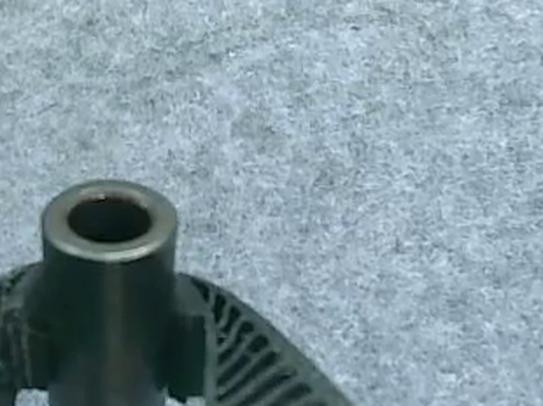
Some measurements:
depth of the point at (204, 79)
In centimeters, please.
20.3cm
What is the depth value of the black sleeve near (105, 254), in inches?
4.0in
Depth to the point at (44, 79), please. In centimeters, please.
20.3cm
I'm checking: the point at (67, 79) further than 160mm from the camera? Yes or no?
Yes
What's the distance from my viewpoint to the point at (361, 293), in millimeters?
186mm
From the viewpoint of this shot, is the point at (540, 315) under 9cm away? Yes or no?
No
